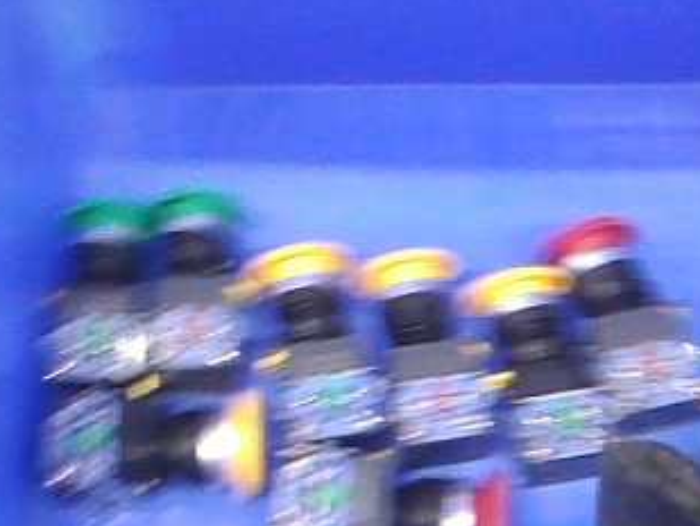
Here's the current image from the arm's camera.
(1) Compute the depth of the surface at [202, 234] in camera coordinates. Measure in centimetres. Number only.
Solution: 42.7
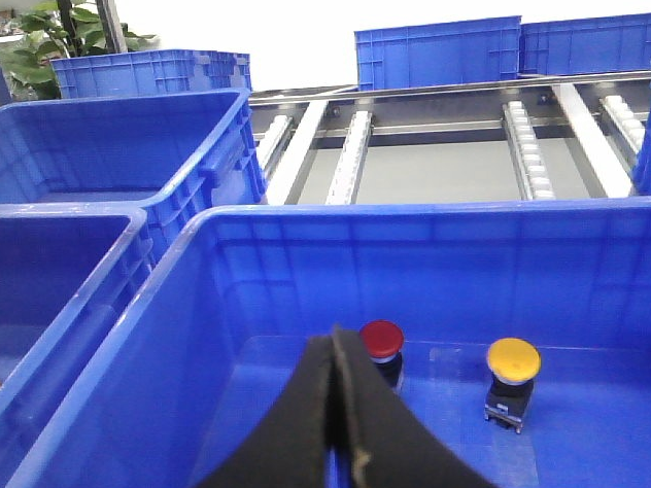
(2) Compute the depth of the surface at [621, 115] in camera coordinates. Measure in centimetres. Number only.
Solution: 90.4
